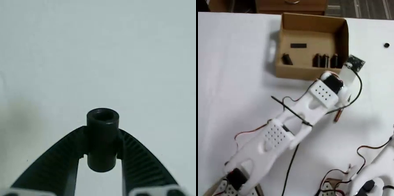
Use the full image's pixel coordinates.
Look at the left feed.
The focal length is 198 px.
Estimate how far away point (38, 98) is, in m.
0.190
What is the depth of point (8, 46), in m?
0.188
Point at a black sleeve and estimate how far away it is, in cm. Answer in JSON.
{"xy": [102, 132], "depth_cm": 11.9}
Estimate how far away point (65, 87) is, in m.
0.199
